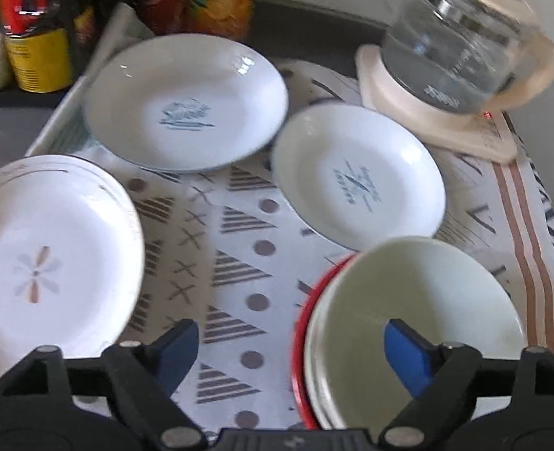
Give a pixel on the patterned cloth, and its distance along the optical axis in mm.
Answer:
[225,262], 309 mm

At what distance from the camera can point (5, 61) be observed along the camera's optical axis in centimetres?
33.5

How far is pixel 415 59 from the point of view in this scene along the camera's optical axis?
357mm

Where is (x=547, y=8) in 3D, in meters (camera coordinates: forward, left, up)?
(0.392, -0.398, 0.329)

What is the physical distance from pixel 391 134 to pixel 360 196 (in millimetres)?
85

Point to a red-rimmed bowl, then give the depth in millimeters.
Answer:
(303,329), 214 millimeters

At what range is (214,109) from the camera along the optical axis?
0.388 meters

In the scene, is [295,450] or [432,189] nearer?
[295,450]

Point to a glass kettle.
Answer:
(456, 52)

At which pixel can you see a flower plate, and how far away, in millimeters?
(36,262), 271 millimeters

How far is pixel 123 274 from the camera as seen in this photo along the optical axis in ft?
0.890

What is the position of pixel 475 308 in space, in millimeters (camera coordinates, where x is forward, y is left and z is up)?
(231, -135, -56)

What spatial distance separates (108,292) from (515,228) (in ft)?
1.438

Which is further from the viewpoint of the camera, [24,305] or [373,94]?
[373,94]

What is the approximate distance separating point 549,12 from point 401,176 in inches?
15.33

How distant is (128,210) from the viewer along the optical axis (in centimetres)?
28.3

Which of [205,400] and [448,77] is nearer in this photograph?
[205,400]

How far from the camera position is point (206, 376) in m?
0.262

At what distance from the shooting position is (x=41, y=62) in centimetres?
30.4

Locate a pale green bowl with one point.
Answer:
[420, 303]

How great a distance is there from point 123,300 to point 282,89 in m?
0.252

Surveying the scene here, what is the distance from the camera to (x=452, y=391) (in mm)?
71
